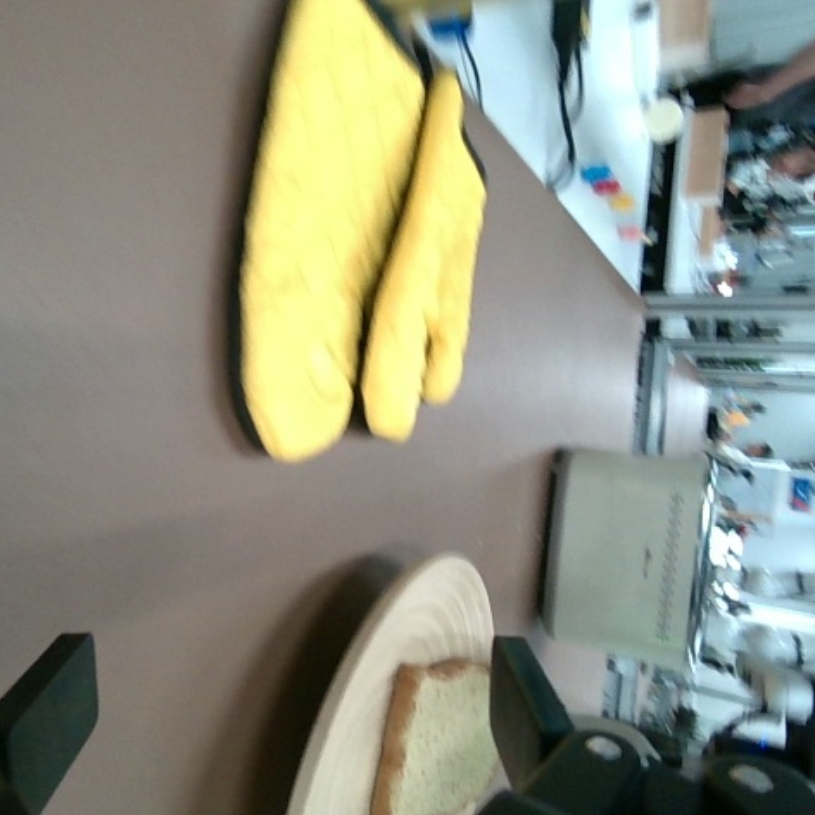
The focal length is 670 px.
[request] How far above or below the gripper's pointing line does the bread sit in the in-hand camera, in centimetres? Leave out the unit. Use signs: + is down.
[reply] +19.1
[request] if the hand moves 10 cm straight ahead, does it still fall short of the plate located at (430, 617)
[reply] Yes.
[request] L/R offset to the plate from the tips, in centimetres? Leave out the unit. Positive means right.
[reply] +7.3
[request] How much lateral travel brings the tool tip in line with the bread, in centimetres? Leave out the unit. Positive means right.
[reply] +8.0
